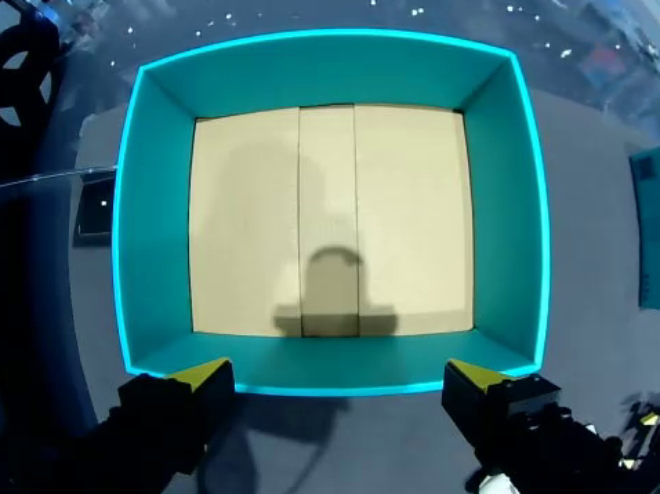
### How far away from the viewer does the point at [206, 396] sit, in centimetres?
7.7 centimetres.

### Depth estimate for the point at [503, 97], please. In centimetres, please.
22.6 centimetres.

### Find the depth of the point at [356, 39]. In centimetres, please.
20.9 centimetres.

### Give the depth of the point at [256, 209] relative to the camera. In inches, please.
13.3 inches.

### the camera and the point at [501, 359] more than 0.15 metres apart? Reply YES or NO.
YES.

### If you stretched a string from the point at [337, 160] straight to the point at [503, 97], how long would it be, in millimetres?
200 millimetres.

